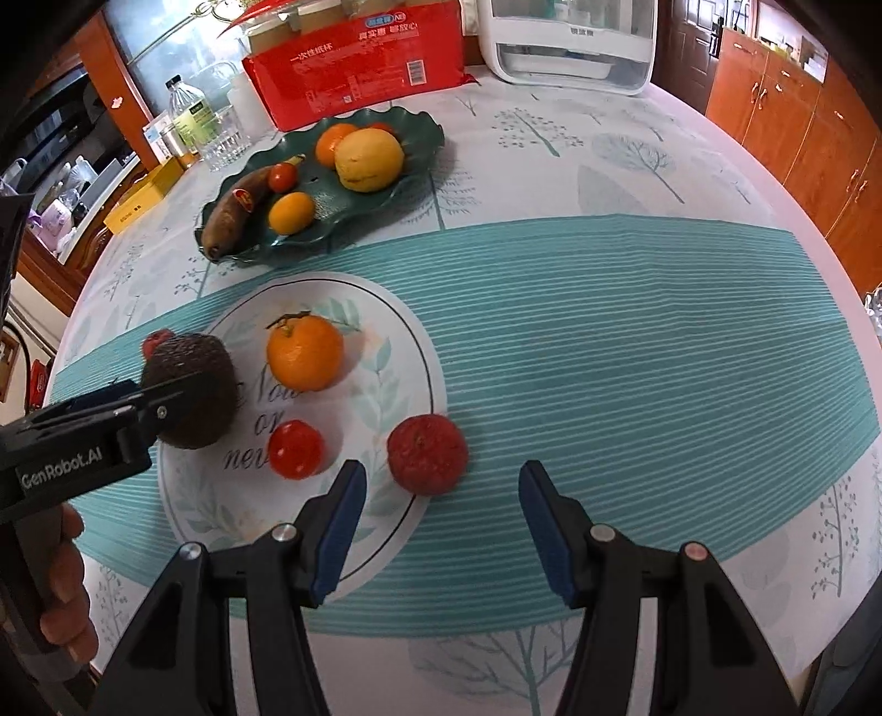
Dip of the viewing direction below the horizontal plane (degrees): 62
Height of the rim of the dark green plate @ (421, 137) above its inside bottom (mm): 18
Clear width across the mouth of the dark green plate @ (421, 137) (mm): 228
